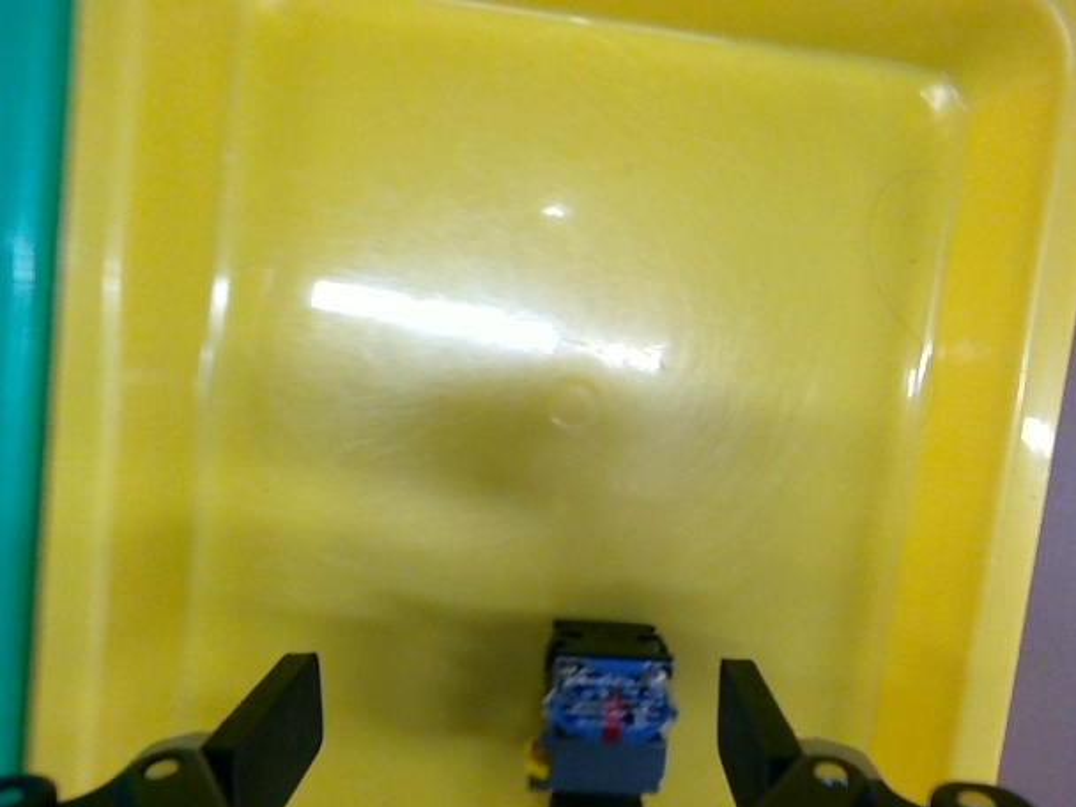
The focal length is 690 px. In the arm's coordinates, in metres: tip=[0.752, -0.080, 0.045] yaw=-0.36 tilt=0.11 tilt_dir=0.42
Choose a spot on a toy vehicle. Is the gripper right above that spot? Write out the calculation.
Toy vehicle: at (604, 715)
Spot straight below the gripper: (522, 619)
Error right in the picture ≈ 0.021 m
Error up in the picture ≈ -0.019 m
Picture right, in the arm's axes = (cos(yaw), sin(yaw)) = (cos(-0.36), sin(-0.36)) = (0.936, -0.352)
Picture up, in the arm's axes = (-sin(yaw), cos(yaw)) = (0.352, 0.936)
Move = error right × picture right + error up × picture up = 0.021 × (0.936, -0.352) + (-0.019) × (0.352, 0.936) = (0.013, -0.025) m
Goal = tip + move = (0.752, -0.080) + (0.013, -0.025) = (0.765, -0.105) m
Distance to move = √(0.013² + (-0.025)²) = 0.028 m
Lined up (within 0.02 m)? 0.028 ≥ 0.02, so no
